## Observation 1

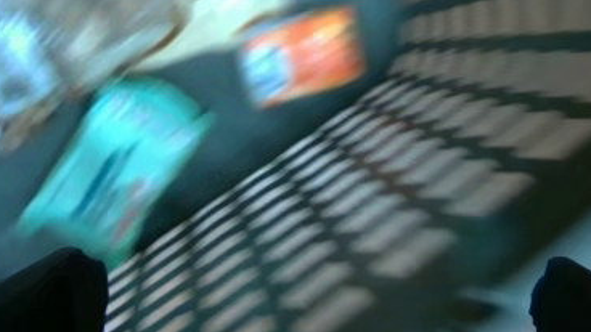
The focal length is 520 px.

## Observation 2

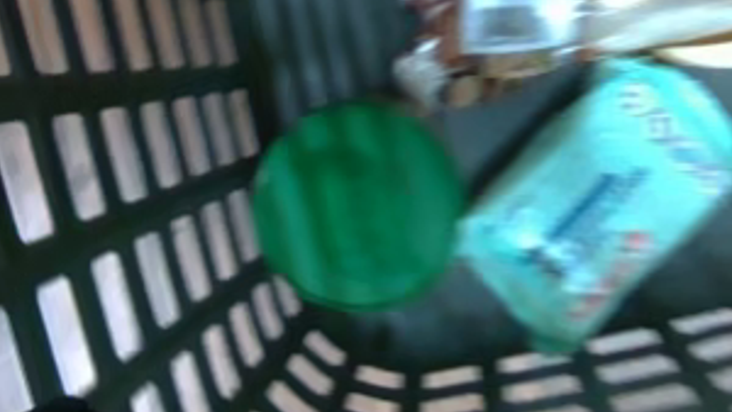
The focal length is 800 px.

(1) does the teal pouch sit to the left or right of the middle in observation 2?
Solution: Right
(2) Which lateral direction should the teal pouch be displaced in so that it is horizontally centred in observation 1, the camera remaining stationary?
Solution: Right
